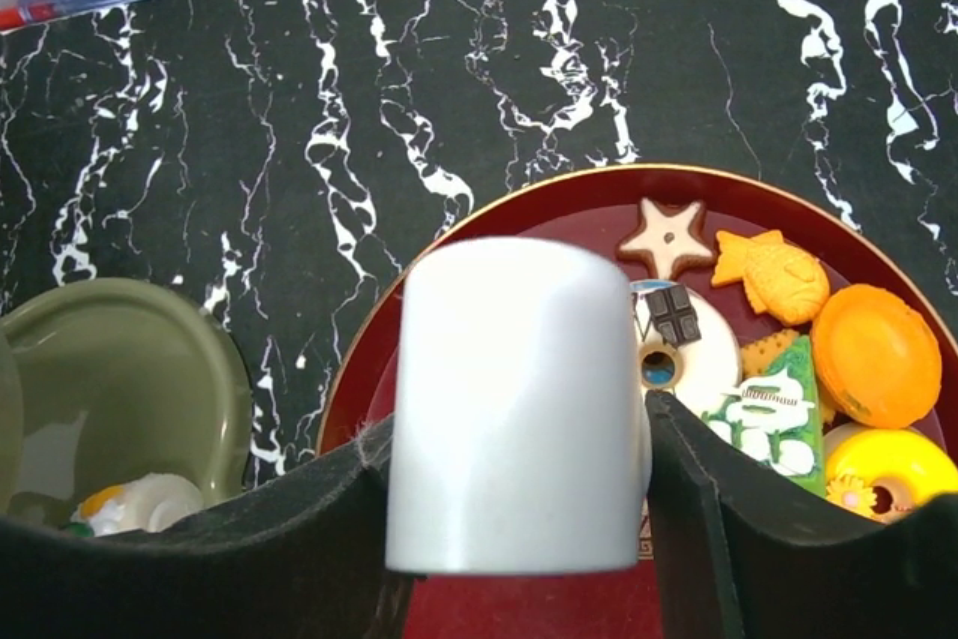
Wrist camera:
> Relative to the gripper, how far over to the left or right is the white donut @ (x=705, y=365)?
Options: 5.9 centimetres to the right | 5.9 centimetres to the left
5.9 centimetres to the right
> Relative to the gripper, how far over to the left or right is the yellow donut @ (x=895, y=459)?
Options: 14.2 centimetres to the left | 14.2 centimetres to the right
14.2 centimetres to the right
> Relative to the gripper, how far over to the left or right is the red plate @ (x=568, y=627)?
0.4 centimetres to the right
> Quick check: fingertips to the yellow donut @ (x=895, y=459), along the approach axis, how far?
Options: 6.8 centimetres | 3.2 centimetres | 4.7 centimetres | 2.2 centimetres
4.7 centimetres
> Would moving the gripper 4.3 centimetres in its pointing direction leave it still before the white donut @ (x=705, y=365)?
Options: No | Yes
Yes
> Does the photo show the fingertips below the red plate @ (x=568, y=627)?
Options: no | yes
no
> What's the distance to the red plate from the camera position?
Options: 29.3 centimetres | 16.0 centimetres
29.3 centimetres
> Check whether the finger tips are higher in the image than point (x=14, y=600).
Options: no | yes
yes
